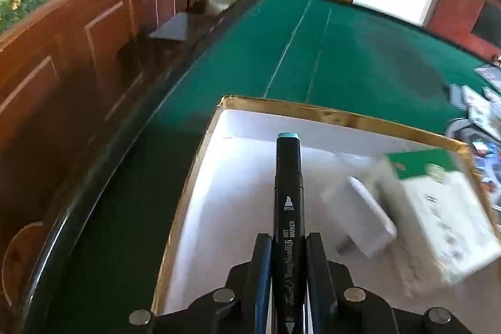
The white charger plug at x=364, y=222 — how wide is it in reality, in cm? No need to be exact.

Maybe 3 cm.

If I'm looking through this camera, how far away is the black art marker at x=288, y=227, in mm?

Maybe 119 mm.

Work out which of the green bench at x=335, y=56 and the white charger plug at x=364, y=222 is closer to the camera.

The white charger plug, it seems.

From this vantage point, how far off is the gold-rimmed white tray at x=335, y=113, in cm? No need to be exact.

Maybe 22 cm.

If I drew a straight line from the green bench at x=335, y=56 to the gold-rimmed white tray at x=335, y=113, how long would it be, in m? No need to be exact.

Just about 0.18 m.

